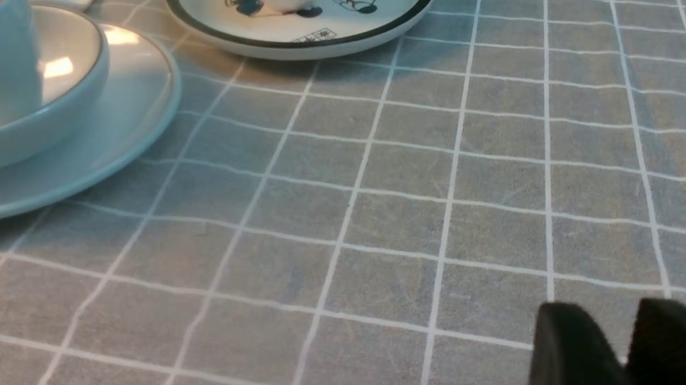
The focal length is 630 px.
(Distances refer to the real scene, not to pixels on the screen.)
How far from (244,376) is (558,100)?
246 mm

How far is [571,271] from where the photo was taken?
0.28 metres

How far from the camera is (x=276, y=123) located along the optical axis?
372 mm

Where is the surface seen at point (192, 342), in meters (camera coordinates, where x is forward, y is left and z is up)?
(0.267, 0.062, -0.062)

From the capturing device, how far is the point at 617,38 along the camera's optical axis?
1.405ft

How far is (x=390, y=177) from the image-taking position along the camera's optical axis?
33.5cm

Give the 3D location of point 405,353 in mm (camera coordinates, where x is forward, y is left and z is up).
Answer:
(259, -26, -66)

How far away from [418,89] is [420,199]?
0.324 ft

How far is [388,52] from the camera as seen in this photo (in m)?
0.42

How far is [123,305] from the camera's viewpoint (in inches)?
11.09

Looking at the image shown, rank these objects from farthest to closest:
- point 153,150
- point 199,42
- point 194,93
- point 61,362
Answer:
point 199,42, point 194,93, point 153,150, point 61,362

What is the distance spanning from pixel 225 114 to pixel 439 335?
191 millimetres

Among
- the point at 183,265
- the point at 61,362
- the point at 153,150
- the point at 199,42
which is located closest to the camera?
the point at 61,362

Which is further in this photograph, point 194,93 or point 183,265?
point 194,93

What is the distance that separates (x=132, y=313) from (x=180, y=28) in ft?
0.79

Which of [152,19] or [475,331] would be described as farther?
[152,19]

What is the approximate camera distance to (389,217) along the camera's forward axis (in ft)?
1.03

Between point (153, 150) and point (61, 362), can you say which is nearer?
point (61, 362)

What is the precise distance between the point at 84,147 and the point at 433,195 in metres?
0.18

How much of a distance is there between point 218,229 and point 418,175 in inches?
4.18

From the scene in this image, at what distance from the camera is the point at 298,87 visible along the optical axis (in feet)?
1.31

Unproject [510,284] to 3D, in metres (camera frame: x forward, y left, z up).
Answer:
(0.281, -0.075, -0.041)

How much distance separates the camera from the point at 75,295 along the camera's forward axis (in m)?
0.29
